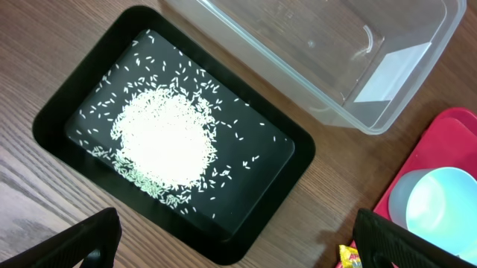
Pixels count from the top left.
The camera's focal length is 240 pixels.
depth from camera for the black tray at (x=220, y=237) 31.3 cm
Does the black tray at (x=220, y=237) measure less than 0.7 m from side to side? yes
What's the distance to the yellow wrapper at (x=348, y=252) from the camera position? 33.1 cm
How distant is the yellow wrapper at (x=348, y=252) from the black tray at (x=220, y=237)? 17.8 cm
